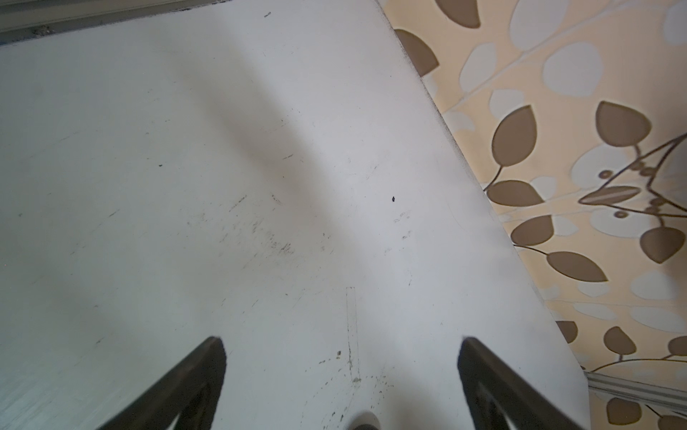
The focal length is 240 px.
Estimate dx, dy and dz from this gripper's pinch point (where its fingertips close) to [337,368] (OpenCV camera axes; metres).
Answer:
(-0.004, 0.086, 0.135)

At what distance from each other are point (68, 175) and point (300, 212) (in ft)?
0.519

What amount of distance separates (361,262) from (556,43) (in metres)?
0.427

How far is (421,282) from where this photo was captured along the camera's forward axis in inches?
13.04

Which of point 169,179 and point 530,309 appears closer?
point 169,179

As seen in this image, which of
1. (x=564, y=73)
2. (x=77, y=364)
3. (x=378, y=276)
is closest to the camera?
(x=77, y=364)

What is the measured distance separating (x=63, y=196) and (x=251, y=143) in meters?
0.125

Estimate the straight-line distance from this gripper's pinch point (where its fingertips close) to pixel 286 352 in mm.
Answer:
133

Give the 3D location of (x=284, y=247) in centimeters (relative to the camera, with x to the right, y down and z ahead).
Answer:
(-5.4, 2.8, 22.2)

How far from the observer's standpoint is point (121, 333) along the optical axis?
148mm

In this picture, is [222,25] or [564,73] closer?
[222,25]

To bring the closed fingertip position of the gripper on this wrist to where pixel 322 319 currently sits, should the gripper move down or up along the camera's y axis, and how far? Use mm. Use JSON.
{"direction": "down", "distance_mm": 43}

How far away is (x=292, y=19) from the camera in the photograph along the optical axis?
286 mm

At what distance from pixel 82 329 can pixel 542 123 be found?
2.030 feet

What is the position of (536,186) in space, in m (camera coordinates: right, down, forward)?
(0.397, -0.054, 0.490)

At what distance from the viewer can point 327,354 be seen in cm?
22.6

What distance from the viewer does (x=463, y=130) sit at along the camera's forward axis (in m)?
0.501

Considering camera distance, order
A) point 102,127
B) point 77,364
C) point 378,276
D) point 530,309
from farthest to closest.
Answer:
point 530,309
point 378,276
point 102,127
point 77,364

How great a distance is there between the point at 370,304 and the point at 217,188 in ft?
0.623

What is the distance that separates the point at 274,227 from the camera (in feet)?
0.723

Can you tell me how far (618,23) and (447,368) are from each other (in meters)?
0.490

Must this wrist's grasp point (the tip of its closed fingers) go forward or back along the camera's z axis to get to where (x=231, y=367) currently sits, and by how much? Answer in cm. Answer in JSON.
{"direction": "forward", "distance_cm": 8.4}

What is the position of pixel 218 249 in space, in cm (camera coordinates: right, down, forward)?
(-9.8, 2.6, 18.9)

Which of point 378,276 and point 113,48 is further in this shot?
point 378,276

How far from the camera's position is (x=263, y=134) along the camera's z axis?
0.762 feet

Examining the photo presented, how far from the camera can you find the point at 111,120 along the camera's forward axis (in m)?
0.166

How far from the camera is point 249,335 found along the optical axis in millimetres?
189
